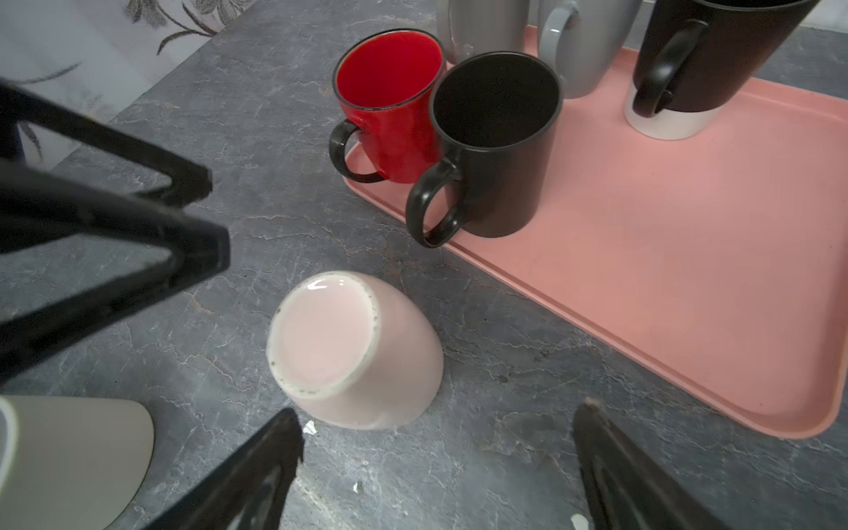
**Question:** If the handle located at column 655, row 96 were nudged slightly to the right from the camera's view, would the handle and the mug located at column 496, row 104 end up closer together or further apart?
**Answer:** further apart

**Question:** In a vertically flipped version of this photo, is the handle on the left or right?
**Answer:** right

